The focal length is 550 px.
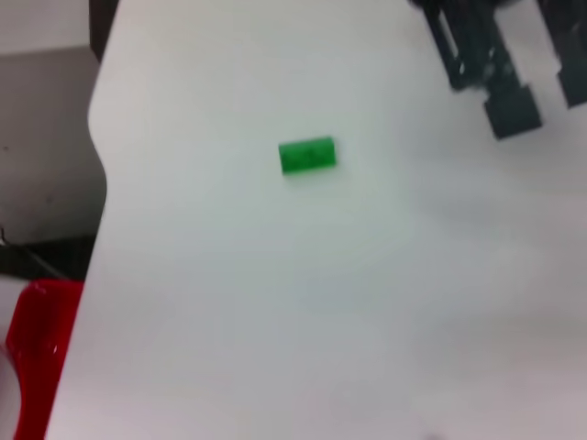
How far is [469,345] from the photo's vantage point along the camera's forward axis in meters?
0.279

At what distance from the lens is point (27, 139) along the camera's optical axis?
0.727 m

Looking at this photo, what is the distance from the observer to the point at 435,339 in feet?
0.921

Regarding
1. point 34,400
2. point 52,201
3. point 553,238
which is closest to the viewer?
point 553,238

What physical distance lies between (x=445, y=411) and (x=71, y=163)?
670mm

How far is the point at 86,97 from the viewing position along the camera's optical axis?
2.159 feet

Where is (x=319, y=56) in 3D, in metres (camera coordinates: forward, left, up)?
(0.351, -0.013, 0.104)

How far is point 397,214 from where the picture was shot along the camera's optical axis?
0.308m

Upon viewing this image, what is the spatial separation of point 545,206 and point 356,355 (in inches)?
5.29

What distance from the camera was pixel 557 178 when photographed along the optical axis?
0.315 m

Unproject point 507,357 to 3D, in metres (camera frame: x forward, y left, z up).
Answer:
(0.277, -0.103, -0.067)

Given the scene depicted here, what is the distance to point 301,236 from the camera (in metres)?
0.303

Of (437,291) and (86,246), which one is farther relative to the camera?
(86,246)

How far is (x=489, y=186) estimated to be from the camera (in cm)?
31.4

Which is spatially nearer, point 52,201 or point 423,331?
point 423,331

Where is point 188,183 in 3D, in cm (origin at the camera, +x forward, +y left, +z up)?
(31.8, 6.3, 2.2)

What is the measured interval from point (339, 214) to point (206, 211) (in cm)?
7.4

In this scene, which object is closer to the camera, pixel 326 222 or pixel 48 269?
pixel 326 222

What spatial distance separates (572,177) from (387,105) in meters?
0.112

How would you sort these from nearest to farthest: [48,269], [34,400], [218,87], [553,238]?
[553,238] < [218,87] < [34,400] < [48,269]

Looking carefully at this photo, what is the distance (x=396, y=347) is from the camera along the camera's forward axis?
0.279 metres

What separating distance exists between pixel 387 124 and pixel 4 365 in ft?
2.016

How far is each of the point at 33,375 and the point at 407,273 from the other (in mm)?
619
